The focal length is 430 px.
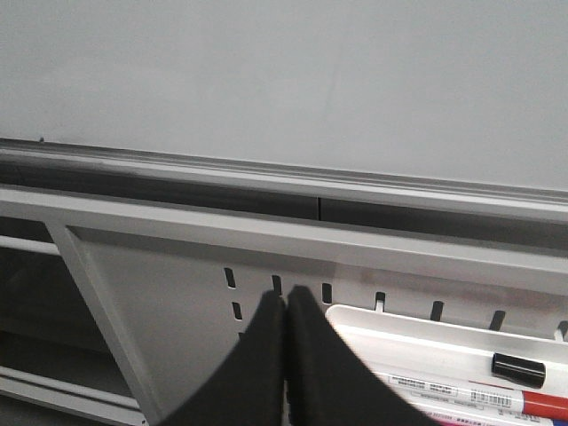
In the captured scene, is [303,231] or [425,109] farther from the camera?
[303,231]

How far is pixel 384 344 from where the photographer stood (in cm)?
32.7

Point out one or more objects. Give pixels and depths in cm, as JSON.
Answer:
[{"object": "white tray", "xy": [444, 356], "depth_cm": 32.0}, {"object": "black cap", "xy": [519, 369], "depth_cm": 30.1}]

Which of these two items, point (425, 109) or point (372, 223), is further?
point (372, 223)

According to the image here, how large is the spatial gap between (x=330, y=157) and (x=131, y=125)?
12.6cm

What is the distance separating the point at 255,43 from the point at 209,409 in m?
0.19

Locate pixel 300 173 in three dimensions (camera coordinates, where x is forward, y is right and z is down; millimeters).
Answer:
(265, 8, -18)

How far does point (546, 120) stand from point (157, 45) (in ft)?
0.65

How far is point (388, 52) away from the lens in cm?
20.6

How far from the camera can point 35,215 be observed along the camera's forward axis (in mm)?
347

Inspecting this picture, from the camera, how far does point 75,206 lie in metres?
0.33

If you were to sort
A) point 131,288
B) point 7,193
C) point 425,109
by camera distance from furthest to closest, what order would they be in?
point 131,288, point 7,193, point 425,109

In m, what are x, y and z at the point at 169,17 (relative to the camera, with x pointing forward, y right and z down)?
(0.223, -0.060, -0.095)

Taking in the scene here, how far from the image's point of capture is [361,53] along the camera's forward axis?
21.0 centimetres

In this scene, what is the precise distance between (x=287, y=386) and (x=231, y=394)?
35mm

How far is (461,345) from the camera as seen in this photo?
325mm

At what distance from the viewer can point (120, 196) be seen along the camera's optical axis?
1.058 feet

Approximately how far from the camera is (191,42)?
0.23 metres
